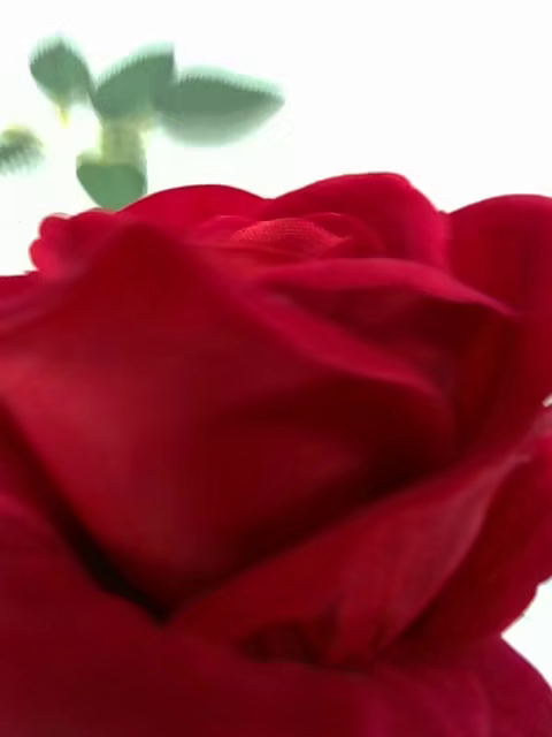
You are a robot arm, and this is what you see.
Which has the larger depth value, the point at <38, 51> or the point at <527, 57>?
point at <527, 57>
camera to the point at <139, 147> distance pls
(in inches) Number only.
8.7
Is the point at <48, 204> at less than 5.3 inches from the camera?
no
